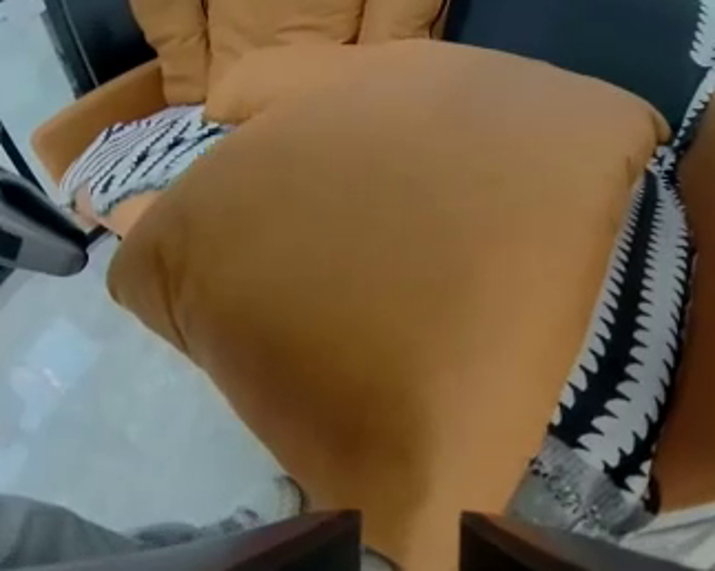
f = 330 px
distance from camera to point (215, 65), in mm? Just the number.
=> 818
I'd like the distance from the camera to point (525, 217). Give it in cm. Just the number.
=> 17.4
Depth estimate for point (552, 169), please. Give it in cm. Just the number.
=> 19.3
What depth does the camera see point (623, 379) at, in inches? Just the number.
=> 8.1
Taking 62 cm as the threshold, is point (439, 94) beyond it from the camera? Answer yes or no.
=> No.
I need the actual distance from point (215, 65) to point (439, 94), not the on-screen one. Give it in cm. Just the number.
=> 82.5
